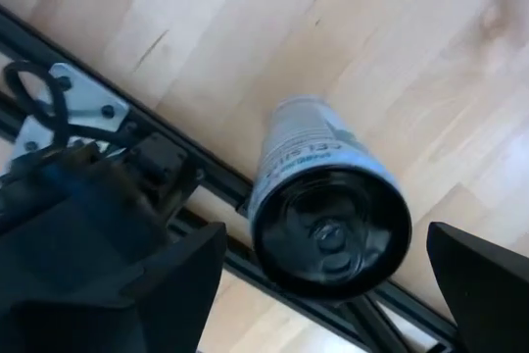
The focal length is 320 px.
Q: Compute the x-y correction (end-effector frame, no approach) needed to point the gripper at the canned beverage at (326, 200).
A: 0.0cm to the right and 1.4cm up.
